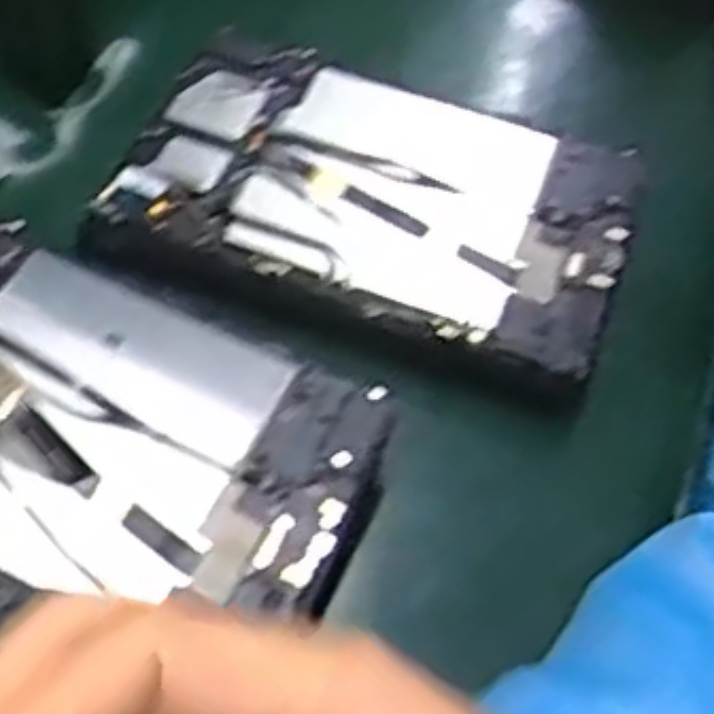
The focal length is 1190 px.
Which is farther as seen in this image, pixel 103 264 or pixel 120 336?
pixel 103 264

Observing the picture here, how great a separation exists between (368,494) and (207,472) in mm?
64

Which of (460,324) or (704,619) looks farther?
(460,324)

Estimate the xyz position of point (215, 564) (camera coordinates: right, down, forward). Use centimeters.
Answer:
(-5.3, 7.7, 44.8)

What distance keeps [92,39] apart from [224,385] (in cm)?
22.5

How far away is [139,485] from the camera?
1.510ft

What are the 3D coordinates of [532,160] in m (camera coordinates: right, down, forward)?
(0.085, -0.097, 0.589)

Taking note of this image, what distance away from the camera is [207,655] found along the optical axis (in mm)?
220

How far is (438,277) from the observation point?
1.805 ft

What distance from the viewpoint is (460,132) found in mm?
595

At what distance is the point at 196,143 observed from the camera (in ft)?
1.918

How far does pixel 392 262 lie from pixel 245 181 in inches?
3.30

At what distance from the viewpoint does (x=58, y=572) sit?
1.438ft

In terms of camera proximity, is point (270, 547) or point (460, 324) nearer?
point (270, 547)

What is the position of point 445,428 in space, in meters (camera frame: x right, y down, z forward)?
(0.037, 0.030, 0.518)

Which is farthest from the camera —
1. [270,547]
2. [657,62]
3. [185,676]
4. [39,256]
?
[657,62]

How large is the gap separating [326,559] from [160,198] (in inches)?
8.01

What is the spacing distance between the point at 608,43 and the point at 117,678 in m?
0.586

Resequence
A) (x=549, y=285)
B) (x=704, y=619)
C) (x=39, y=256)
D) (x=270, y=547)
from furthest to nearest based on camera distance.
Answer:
(x=549, y=285) > (x=39, y=256) > (x=270, y=547) > (x=704, y=619)

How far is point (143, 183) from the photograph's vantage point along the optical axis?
564 millimetres

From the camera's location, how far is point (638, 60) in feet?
2.305

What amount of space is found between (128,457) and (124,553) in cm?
3.9

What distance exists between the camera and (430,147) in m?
0.587
